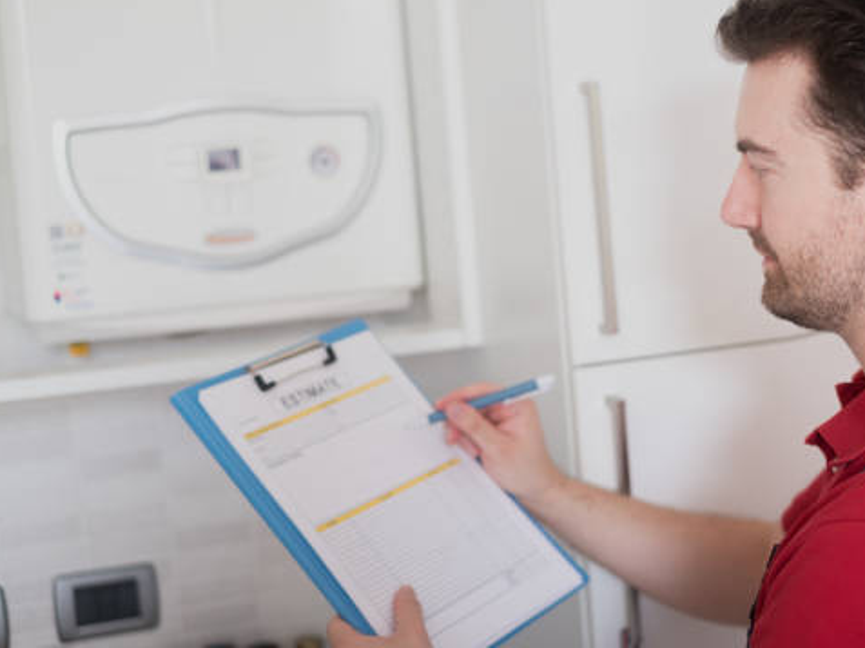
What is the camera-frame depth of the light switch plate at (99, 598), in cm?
145.1
